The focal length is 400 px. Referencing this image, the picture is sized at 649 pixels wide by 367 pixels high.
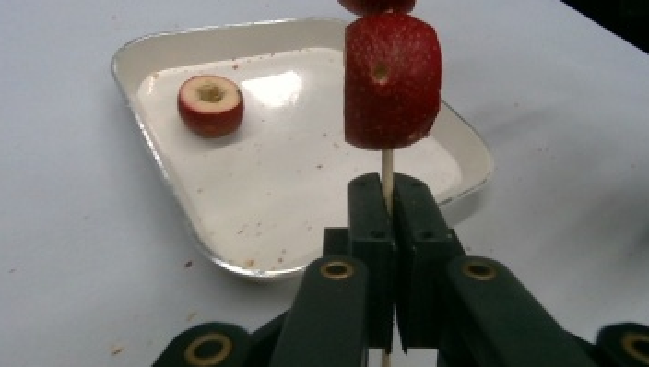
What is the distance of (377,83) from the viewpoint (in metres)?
0.078

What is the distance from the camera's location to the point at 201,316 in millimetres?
138

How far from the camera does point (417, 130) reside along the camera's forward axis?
84mm

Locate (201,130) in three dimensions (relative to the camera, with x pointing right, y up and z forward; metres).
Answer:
(-0.054, 0.024, 0.179)

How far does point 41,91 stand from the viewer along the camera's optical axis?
0.191m

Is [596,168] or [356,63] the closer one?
[356,63]

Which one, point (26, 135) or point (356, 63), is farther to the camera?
point (26, 135)

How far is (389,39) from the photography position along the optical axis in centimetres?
7.8

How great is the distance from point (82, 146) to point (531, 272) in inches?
8.13

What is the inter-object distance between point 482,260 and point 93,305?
0.124 meters

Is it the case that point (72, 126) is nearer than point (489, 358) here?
No

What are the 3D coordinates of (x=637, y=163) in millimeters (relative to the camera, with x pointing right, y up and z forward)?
(209, 14, 256)

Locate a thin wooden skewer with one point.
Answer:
(386, 168)

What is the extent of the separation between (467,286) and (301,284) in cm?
2.7

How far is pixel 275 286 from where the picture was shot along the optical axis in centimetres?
15.0

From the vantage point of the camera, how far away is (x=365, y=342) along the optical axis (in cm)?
6.1

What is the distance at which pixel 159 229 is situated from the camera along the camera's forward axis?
0.513 feet
